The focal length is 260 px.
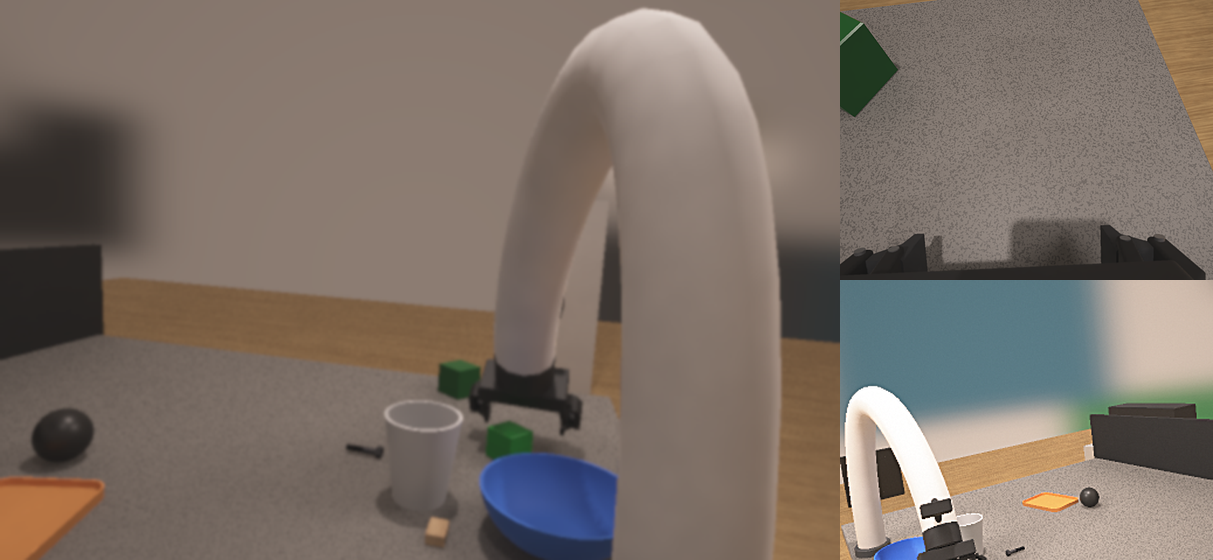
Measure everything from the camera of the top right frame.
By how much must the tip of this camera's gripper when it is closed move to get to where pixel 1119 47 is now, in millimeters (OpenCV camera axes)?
(83, -133, 77)

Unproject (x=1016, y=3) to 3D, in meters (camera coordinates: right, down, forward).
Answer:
(-0.009, -0.122, 0.236)

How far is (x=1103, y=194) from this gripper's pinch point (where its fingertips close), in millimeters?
69

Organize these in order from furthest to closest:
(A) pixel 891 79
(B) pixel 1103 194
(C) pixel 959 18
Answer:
(C) pixel 959 18, (A) pixel 891 79, (B) pixel 1103 194

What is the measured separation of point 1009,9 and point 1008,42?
1.49 inches

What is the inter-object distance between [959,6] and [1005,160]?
15.2 cm

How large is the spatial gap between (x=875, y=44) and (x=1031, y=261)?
0.17m

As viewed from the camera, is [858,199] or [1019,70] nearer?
[858,199]

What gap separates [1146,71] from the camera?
0.21 m

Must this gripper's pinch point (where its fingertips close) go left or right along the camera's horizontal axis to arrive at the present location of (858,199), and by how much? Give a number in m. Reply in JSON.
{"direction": "left", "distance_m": 0.102}

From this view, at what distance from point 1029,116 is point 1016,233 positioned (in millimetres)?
81

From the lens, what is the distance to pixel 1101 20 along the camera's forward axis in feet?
0.74

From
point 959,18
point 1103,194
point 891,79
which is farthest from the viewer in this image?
point 959,18

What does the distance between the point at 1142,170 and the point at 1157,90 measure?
2.59 inches

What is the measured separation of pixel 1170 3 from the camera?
3.551 ft

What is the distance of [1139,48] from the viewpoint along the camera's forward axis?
0.21 m

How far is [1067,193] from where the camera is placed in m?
0.17

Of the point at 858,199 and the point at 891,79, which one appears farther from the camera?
the point at 891,79

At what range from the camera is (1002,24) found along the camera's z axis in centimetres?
22.7

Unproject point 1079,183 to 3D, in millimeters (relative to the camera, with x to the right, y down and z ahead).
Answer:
(35, 29, 173)

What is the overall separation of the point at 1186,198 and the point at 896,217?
0.18 metres

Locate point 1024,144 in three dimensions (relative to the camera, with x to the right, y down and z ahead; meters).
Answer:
(-0.001, 0.003, 0.184)

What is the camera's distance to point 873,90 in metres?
0.20

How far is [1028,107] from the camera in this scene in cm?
19.5

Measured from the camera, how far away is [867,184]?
6.86 inches
